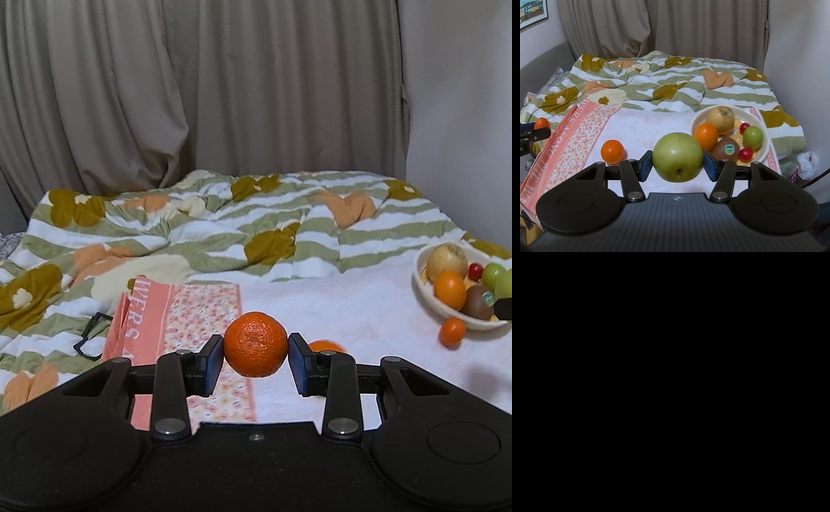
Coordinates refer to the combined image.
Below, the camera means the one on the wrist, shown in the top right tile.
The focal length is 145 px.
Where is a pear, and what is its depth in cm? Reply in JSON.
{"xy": [721, 117], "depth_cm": 32.1}
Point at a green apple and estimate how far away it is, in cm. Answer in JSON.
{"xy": [678, 156], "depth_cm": 11.9}
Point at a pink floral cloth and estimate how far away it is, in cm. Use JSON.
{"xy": [574, 140], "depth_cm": 36.1}
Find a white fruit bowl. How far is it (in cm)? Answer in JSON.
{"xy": [763, 151], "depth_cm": 28.2}
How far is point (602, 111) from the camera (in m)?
0.472
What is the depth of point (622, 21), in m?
1.041
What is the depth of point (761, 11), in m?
0.852
